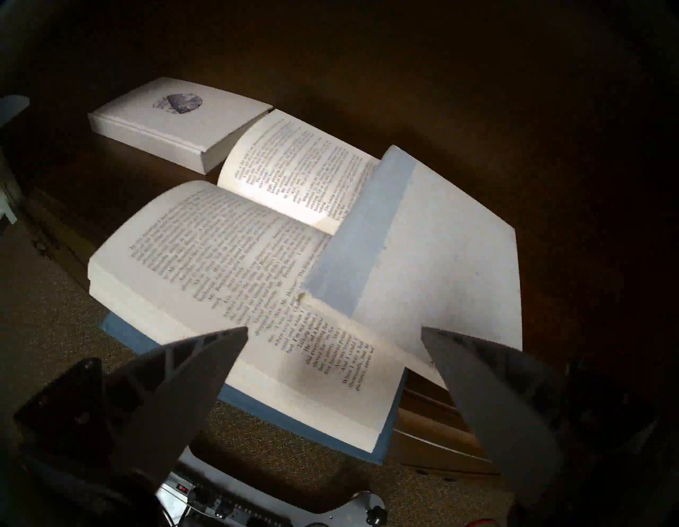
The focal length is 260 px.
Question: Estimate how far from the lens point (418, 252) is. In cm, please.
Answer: Estimated at 22.4 cm.

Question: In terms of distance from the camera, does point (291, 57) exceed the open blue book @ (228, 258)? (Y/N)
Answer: Y

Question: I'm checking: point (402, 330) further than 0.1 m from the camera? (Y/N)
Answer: Y

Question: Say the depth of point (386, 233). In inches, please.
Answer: Point (386, 233) sits about 8.9 in away.

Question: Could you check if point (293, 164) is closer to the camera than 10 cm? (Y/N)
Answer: N

